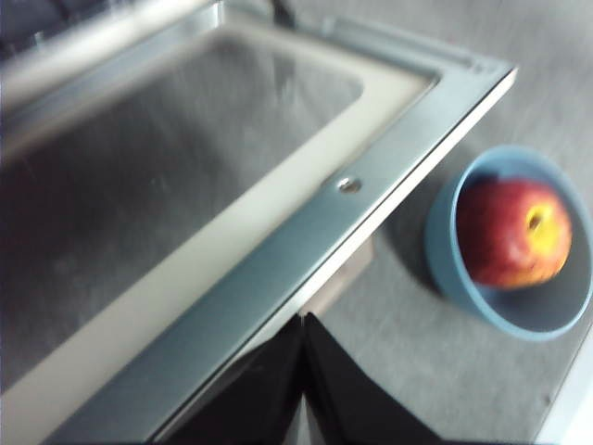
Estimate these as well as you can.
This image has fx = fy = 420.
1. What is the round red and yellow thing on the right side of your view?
It looks like an apple.
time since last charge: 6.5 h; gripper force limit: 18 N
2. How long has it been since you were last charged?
6.5 hours
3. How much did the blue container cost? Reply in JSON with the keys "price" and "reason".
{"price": null, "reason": "I can't tell the price of the blue container from a photo."}
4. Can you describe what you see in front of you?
I see a large metal-framed object with a dark, shiny panel stretching across the left and upper part of the view. To its right, a blue container holds a red and yellow fruit on a grey surface. A dark, blurry shape pokes in at the bottom, probably part of my gripper.
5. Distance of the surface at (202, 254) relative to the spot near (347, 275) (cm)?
~15.2 cm
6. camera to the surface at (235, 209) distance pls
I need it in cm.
~15.4 cm
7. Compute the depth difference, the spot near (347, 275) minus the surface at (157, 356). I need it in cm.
~16.3 cm
